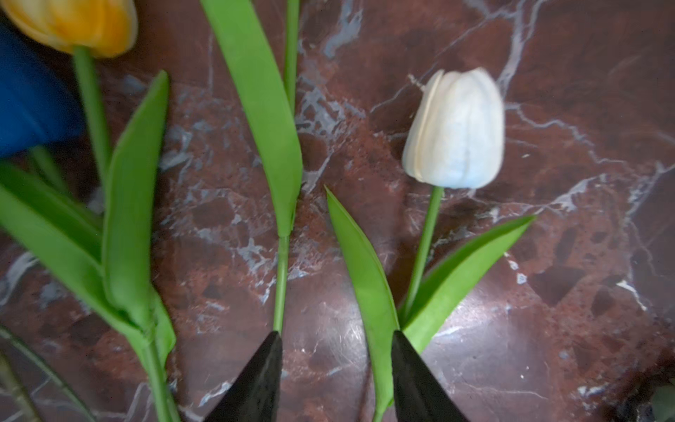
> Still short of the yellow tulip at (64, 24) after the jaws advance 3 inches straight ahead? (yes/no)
no
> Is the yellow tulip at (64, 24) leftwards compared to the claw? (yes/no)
yes
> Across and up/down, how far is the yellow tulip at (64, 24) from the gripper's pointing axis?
3.5 inches left / 4.1 inches up
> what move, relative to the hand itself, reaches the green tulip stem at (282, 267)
1.0 inches left / 0.3 inches up / 1.4 inches forward
